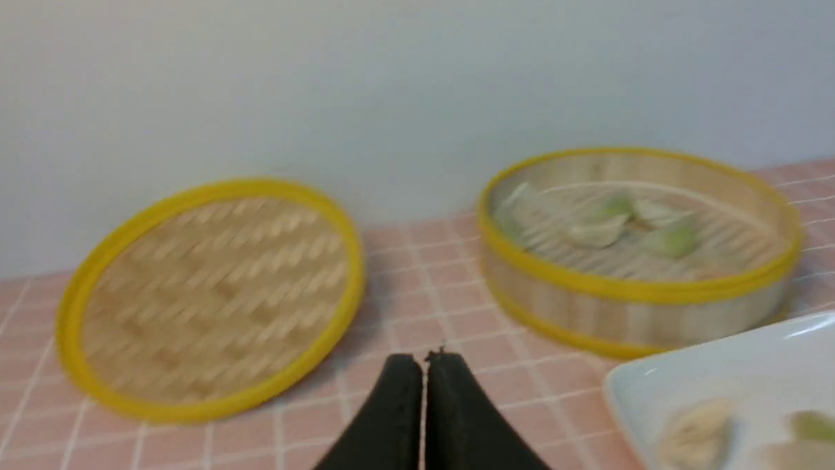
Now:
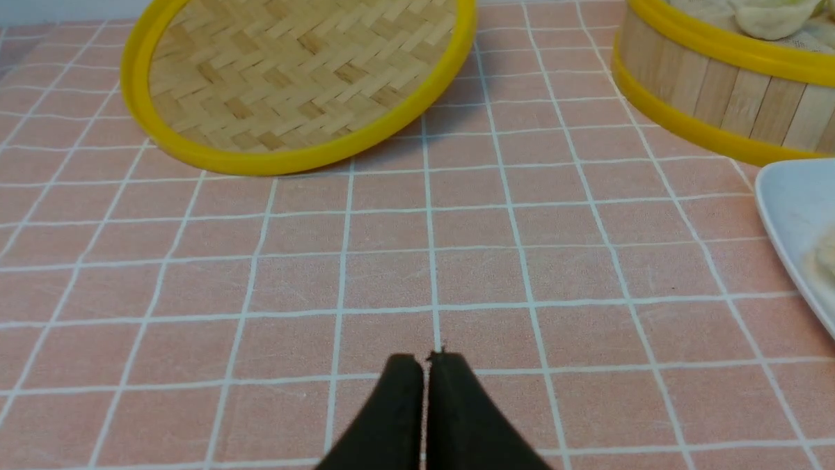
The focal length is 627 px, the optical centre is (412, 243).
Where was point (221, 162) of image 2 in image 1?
[157, 417]
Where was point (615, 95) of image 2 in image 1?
[489, 303]
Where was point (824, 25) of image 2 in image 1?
[637, 230]
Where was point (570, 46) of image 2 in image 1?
[449, 258]
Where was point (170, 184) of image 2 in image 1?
[110, 445]
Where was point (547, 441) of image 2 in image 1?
out of view
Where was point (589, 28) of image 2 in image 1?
[462, 239]
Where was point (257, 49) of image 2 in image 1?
[181, 299]
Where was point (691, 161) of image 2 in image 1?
[555, 361]
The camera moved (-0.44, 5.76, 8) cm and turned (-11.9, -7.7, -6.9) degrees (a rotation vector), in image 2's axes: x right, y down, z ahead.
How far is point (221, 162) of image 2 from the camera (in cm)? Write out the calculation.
Match in image 1: (157, 417)
Lens distortion: small
With the camera's turn undone = (157, 417) rotated by (11.9, 7.7, 6.9) degrees = (247, 254)
Parallax in y = 254 − 162 = 92 px
Pixels from centre = 254 − 243 = 11 px
Depth = (focal length × move down − pixels from centre × move ahead) / parallax = (627 × 5.76 − 11 × 8) / 92 = (3611.52 − 88) / 92 = 3523.52 / 92 = 38.3 cm
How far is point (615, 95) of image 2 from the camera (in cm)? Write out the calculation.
Match in image 1: (489, 303)
Lens distortion: small
With the camera's turn undone = (489, 303) rotated by (11.9, 7.7, 6.9) degrees = (577, 187)
Parallax in y = 187 − 95 = 92 px
Pixels from centre = 187 − 243 = -56 px
Depth = (focal length × move down − pixels from centre × move ahead) / parallax = (627 × 5.76 − (-56) × 8) / 92 = (3611.52 − (-448)) / 92 = 4059.52 / 92 = 44.1 cm
